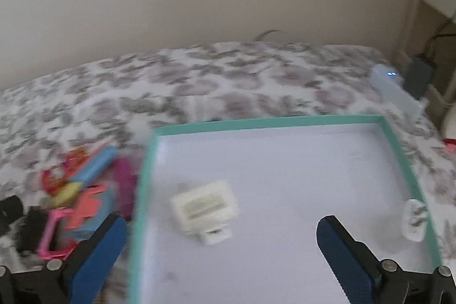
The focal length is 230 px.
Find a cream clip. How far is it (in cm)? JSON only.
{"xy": [204, 210], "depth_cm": 19.7}
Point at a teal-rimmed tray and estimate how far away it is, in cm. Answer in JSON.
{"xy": [402, 161], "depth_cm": 21.0}
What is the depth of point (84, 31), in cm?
43.4
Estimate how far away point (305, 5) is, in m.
0.39
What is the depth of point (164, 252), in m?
0.20
